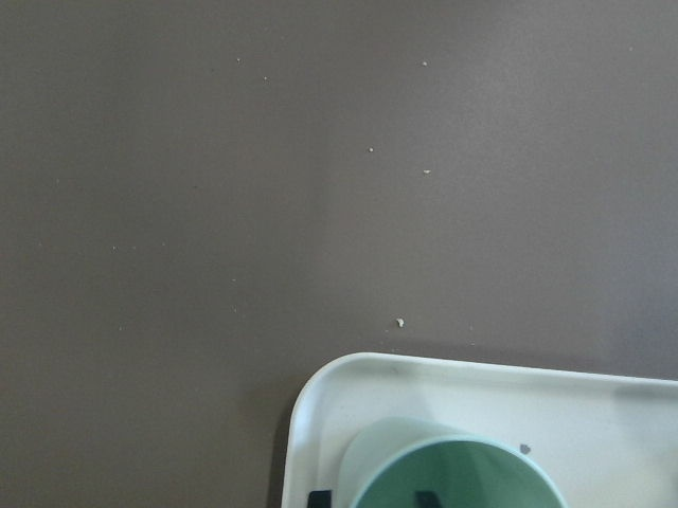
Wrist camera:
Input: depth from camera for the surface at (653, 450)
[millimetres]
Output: About 249 millimetres.
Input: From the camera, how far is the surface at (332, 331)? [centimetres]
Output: About 24.4 centimetres.
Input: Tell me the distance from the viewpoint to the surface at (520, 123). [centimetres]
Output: About 27.4 centimetres.
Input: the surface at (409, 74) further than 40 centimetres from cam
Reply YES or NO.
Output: NO.
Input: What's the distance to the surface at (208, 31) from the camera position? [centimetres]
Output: About 26.4 centimetres.
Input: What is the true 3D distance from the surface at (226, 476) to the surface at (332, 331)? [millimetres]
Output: About 83 millimetres.
